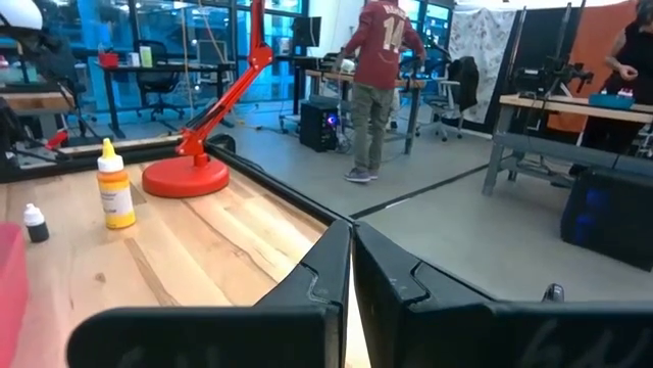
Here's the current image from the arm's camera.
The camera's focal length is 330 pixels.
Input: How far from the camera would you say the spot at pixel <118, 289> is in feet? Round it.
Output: 1 ft
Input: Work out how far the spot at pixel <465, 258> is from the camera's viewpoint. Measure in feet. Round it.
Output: 6 ft
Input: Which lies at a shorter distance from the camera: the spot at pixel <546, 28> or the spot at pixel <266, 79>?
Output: The spot at pixel <546, 28>
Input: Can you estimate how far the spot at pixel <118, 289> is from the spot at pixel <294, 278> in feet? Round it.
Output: 1 ft
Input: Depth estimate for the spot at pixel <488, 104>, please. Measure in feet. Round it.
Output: 12 ft
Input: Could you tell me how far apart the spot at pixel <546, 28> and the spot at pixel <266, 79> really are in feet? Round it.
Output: 10 ft
